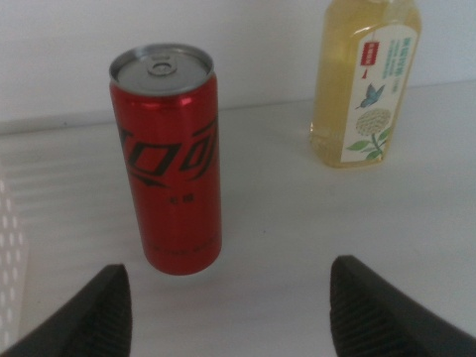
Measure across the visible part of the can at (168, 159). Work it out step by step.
Actual size ~ 5.1 cm
Opposite edges: (125, 162), (218, 156)
Apparent size = sqrt((218 - 125)**2 + (162 - 156)**2) = 93 px
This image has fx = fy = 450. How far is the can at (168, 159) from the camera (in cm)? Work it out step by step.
Depth = focal length * actual size / apparent size = 450 * 5.1 / 93 = 24.7 cm
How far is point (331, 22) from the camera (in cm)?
32.4
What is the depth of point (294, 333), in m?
0.27
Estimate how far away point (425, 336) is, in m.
0.08
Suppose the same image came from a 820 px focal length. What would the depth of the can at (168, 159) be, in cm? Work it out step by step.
Depth = focal length * actual size / apparent size = 820 * 5.1 / 93 = 45.0 cm
